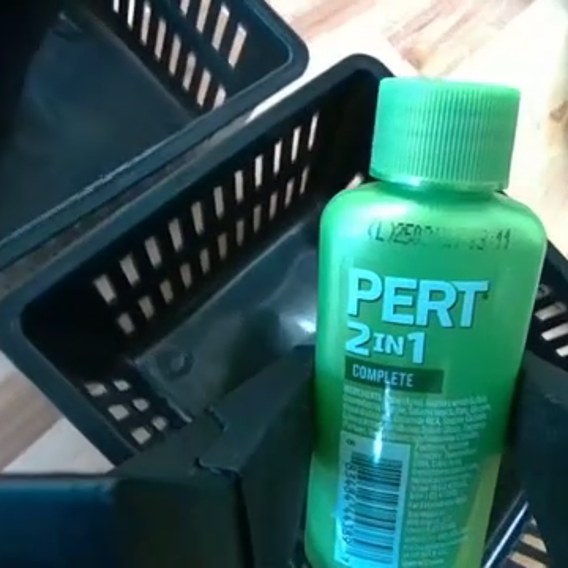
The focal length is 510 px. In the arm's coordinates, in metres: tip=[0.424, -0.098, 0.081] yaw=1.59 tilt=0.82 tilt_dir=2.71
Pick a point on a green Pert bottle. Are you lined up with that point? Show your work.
Green Pert bottle: pixel (422, 330)
Where the gripper would land if it went straight down: (405, 378)
Gap right in the image ≈ -0.013 m (measured in the arm's xy plane; from this camera angle, the point appears right of the landing spot)
Gap up in the image ≈ 0.002 m
Image right, in the arm's axes = (cos(yaw), sin(yaw)) = (cos(1.59), sin(1.59)) = (-0.019, 1.000)
Image up, in the arm's axes = (-sin(yaw), cos(yaw)) = (-1.000, -0.019)
Move = gap right * image right + gap up * image up = -0.013 * (-0.019, 1.000) + 0.002 * (-1.000, -0.019) = (-0.002, -0.013) m
New position = tip + move = (0.424, -0.098) + (-0.002, -0.013) = (0.422, -0.111) m
Length of the move = sqrt((-0.002)^2 + (-0.013)^2) = 0.013 m
Lined up (within 0.02 m)? 0.013 < 0.02, so yes
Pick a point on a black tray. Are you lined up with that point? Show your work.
Black tray: pixel (166, 300)
Where the gripper would land if it went straight down: (405, 378)
Gap right in the image ≈ -0.047 m
Gap up in the image ≈ 0.029 m
Image right, in the arm's axes = (cos(yaw), sin(yaw)) = (cos(1.59), sin(1.59)) = (-0.019, 1.000)
Image up, in the arm's axes = (-sin(yaw), cos(yaw)) = (-1.000, -0.019)
Move = gap right * image right + gap up * image up = -0.047 * (-0.019, 1.000) + 0.029 * (-1.000, -0.019) = (-0.028, -0.048) m
New position = tip + move = (0.424, -0.098) + (-0.028, -0.048) = (0.396, -0.146) m
Length of the move = sqrt((-0.028)^2 + (-0.048)^2) = 0.056 m
Lined up (within 0.02 m)? 0.056 >= 0.02, so no
